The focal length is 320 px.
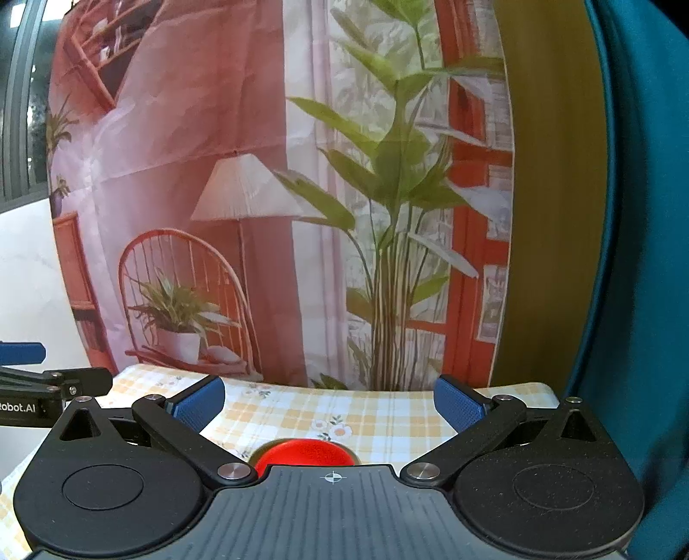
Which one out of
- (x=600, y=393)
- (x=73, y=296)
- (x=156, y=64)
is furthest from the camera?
(x=73, y=296)

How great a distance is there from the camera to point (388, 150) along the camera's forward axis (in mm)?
565

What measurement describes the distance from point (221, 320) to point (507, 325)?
70.0 centimetres

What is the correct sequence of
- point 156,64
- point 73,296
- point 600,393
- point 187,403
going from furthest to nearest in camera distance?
1. point 73,296
2. point 156,64
3. point 600,393
4. point 187,403

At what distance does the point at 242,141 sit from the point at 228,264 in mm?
287

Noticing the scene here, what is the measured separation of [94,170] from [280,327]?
2.497 feet

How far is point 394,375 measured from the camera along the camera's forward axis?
0.74 meters

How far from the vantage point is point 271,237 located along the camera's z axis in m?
0.69

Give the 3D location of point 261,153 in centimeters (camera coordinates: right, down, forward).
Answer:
(-14.8, -31.1, 61.6)

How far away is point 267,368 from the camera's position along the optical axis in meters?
0.83

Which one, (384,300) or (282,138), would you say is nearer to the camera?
(282,138)

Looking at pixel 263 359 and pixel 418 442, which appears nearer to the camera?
pixel 418 442

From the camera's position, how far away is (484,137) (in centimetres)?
52.0

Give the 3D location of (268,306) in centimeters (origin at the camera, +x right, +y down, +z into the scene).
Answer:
(-15.0, 1.2, 75.4)

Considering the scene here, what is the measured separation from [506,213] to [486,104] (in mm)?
227

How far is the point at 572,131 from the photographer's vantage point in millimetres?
482

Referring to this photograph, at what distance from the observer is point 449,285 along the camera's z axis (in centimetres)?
64.0

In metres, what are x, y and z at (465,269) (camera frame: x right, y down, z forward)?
(0.275, -0.066, 0.621)

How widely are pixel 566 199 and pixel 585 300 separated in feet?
0.84

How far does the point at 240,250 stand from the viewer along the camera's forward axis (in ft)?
2.35

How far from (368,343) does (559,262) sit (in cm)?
48.8

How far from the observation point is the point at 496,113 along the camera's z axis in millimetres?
498

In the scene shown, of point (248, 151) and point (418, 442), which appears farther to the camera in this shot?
point (248, 151)
